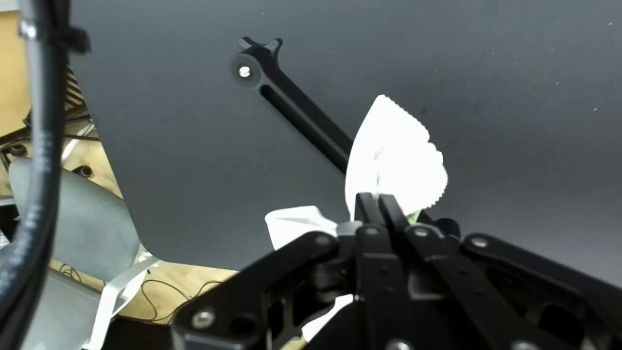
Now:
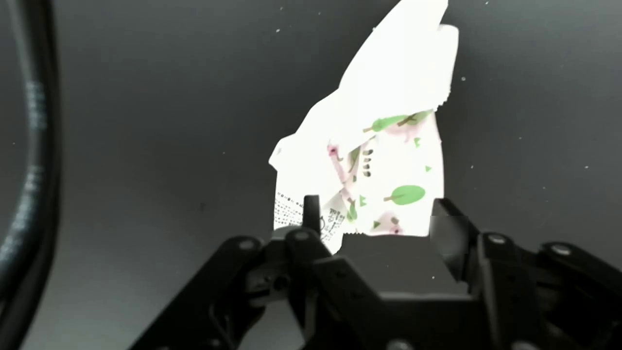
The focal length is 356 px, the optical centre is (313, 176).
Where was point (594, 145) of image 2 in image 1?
out of view
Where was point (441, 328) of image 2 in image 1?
on the gripper
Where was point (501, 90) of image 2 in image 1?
out of view
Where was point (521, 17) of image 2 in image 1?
out of view
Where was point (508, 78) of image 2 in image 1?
out of view
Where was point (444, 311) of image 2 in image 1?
on the gripper
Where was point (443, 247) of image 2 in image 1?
on the gripper
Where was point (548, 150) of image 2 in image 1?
out of view
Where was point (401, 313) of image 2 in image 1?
on the gripper
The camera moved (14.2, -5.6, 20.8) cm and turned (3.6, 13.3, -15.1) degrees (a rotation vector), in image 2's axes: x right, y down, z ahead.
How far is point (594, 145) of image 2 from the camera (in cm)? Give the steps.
Match in image 1: out of view, so can't triangulate
Depth by eye ~ 23.0 cm
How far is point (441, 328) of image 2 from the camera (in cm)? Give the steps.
Match in image 1: it moves with the camera, so can't triangulate
Depth by eye ~ 8.6 cm
